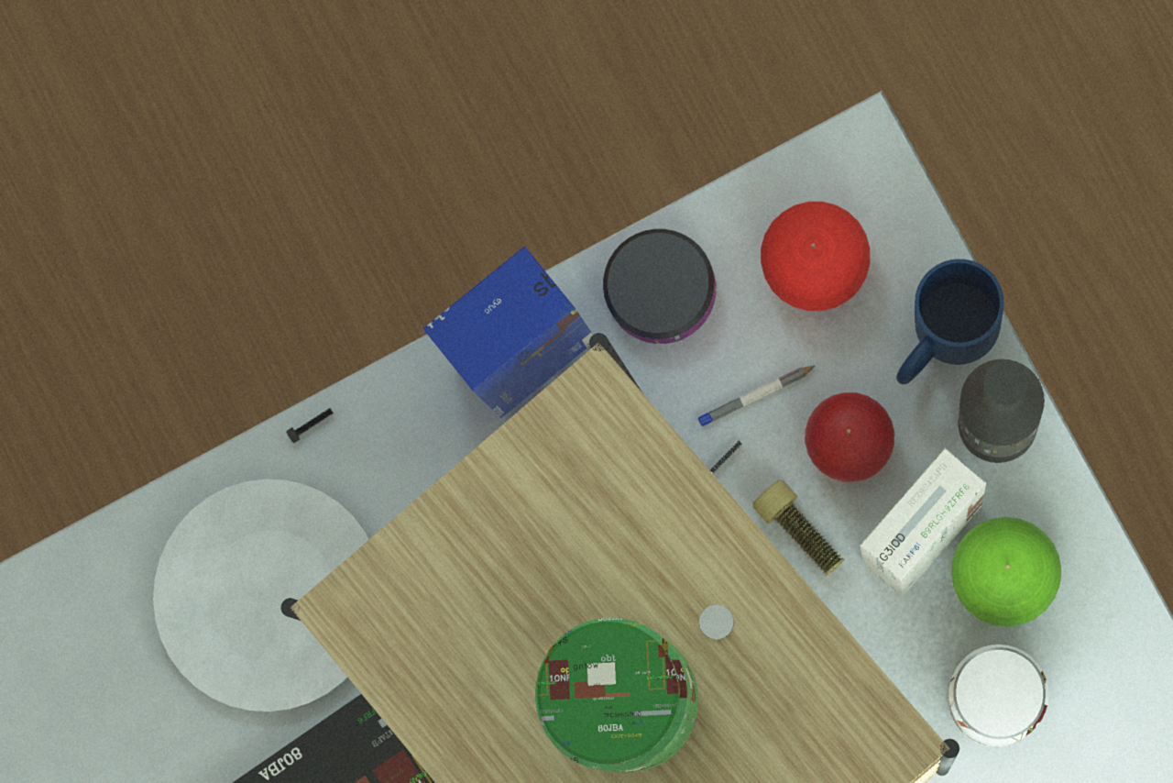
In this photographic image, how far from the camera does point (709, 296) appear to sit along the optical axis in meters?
2.48

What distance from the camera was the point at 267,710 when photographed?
2.49 m

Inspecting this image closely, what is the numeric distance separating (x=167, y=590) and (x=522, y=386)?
0.32 metres

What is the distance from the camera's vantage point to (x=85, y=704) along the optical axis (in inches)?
99.17

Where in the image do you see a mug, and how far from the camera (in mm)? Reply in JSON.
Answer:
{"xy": [954, 316], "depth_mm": 2486}

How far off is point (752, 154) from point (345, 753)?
1086mm

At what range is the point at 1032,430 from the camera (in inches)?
92.16

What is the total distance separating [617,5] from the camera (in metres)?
3.39

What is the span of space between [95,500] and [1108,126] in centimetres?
110.8

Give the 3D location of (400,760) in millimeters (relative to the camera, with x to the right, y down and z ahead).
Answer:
(-140, 278, 2467)

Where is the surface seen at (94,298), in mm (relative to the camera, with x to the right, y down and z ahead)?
(-513, -97, 3410)

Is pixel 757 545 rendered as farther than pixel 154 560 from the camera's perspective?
No

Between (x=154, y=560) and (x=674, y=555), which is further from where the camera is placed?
(x=154, y=560)

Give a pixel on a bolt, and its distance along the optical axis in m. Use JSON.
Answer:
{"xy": [308, 425], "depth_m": 2.522}

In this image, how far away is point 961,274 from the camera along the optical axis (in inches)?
96.40

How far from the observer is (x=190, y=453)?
337.8 centimetres

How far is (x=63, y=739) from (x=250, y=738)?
0.480 feet

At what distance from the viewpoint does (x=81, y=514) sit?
338.1 cm

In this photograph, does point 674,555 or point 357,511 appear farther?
point 357,511
